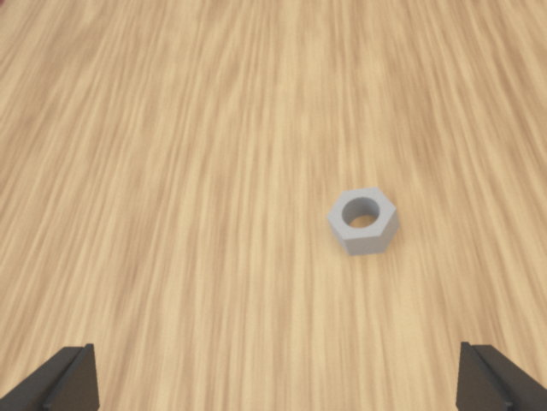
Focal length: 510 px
Moving straight along its axis, the tool tip reaches the level of the nut at (356, 209) after 9 in.
Using the gripper's own axes, the move from the fingertips to point (352, 36) is 3 in right, 4 in up and 15 in forward.
Seen from the gripper's frame, the fingertips reach point (291, 381) by moving 0 in right, 4 in down and 6 in forward.
Relative to my fingers, the nut at (356, 209) is on my right.
The side offset from the fingertips to point (430, 199) works out to 4 in right.
In the pointing direction, the distance still to close between the jaws and point (430, 199) is 9 in.
